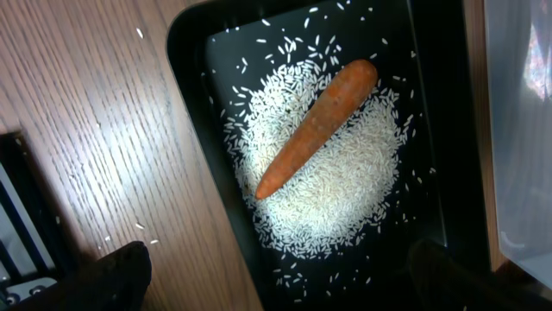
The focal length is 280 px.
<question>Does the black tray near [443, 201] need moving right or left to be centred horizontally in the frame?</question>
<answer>left</answer>
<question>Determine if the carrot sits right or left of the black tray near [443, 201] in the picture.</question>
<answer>left</answer>
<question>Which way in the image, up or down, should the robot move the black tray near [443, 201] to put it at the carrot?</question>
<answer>up</answer>
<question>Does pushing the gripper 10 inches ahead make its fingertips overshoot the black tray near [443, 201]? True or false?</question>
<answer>true</answer>
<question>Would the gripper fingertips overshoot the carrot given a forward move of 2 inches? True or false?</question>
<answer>false</answer>
